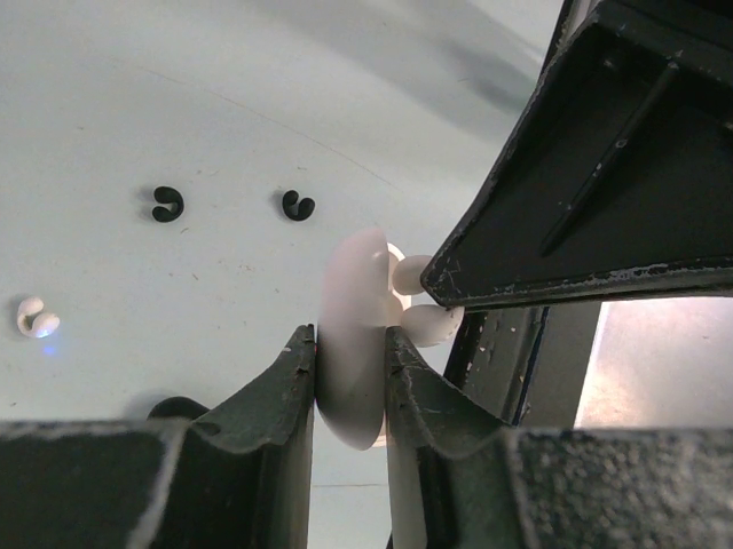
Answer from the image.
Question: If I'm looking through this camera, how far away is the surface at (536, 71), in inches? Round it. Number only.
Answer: 21

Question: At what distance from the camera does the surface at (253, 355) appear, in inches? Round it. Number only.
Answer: 15

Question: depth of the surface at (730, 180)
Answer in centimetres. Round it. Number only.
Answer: 10

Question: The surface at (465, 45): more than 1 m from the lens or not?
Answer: No

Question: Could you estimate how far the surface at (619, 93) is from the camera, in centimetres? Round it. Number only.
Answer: 11

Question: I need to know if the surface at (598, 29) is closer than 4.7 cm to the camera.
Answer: No

